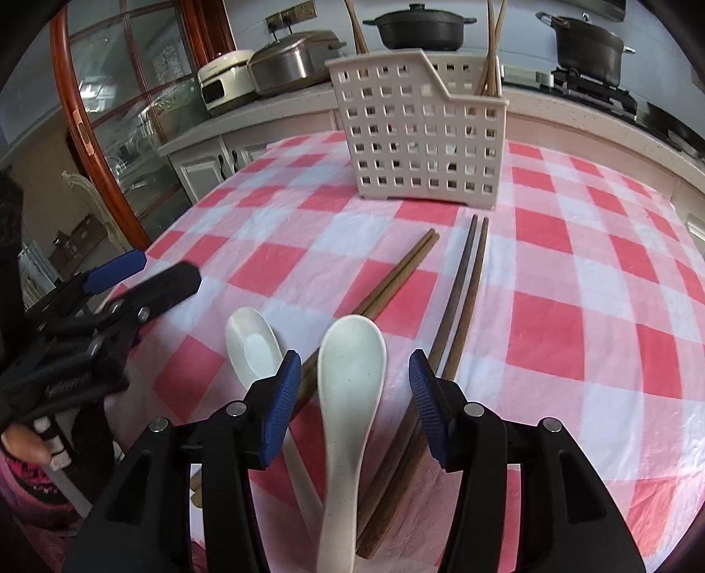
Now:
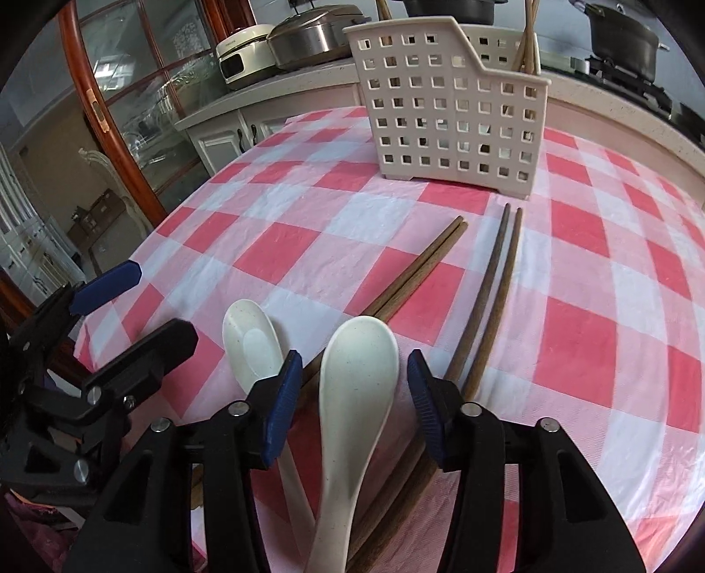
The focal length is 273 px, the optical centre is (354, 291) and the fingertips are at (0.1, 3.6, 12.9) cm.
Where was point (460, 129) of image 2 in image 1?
[429, 151]
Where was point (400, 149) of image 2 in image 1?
[376, 171]
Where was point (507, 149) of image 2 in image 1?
[472, 166]
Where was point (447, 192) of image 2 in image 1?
[420, 208]
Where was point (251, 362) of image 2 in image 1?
[252, 363]
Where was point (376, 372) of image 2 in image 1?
[366, 364]
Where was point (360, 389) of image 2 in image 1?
[353, 379]
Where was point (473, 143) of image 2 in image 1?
[442, 162]
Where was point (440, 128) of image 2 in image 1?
[411, 151]
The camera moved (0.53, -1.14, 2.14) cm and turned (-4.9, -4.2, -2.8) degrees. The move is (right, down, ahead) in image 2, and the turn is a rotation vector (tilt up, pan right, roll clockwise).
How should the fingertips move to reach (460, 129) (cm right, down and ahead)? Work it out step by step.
Match in image 1: (429, 151)
Lens distortion: too large to triangulate
Depth by eye: about 17.2 cm
Right of the camera: about 8.2 cm
Down from the camera: about -12.5 cm
Offset = (right, down, depth) - fingertips = (8.2, -12.5, 17.2) - (0.1, 3.6, 12.9) = (8.1, -16.1, 4.3) cm
Between the fingers? no
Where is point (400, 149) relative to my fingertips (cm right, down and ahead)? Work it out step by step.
Match in image 1: (376, 171)
Lens distortion: too large to triangulate
Depth by eye: about 21.0 cm
Right of the camera: about 4.0 cm
Down from the camera: about -12.3 cm
Offset = (right, down, depth) - fingertips = (4.0, -12.3, 21.0) - (0.1, 3.6, 12.9) = (3.9, -15.9, 8.1) cm
Between the fingers? no
